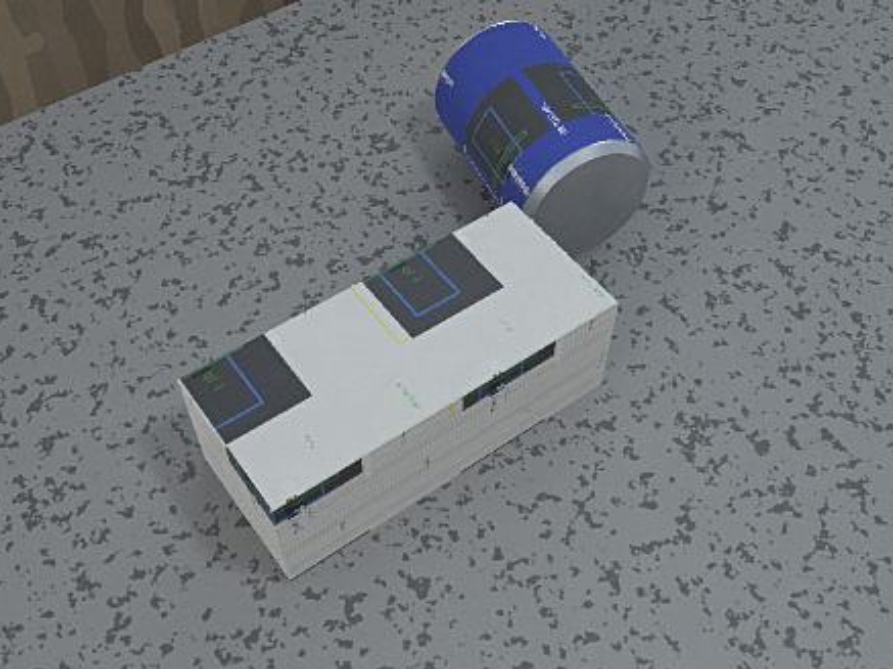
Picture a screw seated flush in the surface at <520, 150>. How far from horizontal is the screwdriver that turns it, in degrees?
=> 43 deg
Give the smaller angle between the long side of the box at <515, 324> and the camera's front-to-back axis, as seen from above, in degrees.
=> 54 deg
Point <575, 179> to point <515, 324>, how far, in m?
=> 0.096 m
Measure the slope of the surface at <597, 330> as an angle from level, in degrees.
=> 90 deg
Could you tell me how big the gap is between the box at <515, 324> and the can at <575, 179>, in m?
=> 0.011 m
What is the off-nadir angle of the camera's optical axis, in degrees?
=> 38 deg
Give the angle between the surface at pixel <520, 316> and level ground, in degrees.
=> 0 deg
